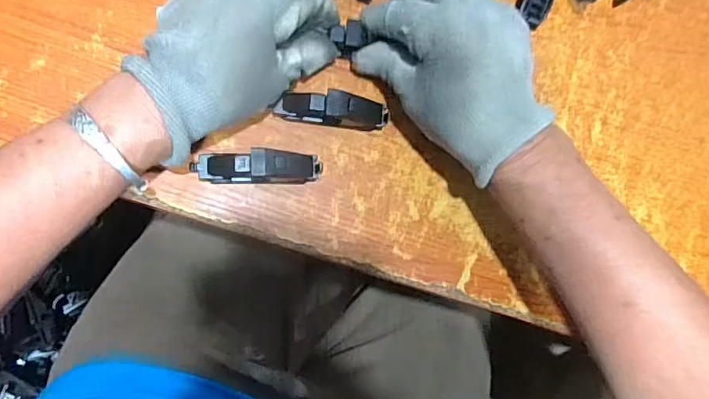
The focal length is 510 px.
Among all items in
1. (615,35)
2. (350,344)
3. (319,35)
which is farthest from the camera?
(350,344)

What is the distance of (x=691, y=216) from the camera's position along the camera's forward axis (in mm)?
403

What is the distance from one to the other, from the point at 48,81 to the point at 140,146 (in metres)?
0.100

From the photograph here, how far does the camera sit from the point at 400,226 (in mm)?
349

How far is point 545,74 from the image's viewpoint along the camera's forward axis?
39.1 centimetres

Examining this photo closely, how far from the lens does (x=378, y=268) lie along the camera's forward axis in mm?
342

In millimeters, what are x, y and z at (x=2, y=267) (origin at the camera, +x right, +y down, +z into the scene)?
(-174, 34, 237)

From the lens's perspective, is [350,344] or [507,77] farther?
[350,344]

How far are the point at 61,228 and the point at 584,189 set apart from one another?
28.1 centimetres

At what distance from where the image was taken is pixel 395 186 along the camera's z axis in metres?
0.352

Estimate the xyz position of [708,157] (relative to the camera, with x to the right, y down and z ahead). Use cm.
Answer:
(26.6, -3.2, 41.3)

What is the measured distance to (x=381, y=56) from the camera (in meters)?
0.331

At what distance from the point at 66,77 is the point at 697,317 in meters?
0.385

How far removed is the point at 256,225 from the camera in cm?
32.6

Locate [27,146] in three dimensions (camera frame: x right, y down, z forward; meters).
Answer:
(-0.171, -0.027, 0.251)

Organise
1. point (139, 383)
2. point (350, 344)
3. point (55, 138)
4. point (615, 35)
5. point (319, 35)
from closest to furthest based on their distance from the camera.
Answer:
point (55, 138) < point (319, 35) < point (139, 383) < point (615, 35) < point (350, 344)

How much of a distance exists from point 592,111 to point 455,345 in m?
0.223

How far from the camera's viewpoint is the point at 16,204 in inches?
9.30

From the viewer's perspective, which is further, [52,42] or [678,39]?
[678,39]

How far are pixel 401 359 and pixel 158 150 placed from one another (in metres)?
0.276

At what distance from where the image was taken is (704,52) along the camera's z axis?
425 millimetres

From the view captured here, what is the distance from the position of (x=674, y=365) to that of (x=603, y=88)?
0.693 ft

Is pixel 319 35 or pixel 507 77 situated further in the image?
pixel 319 35
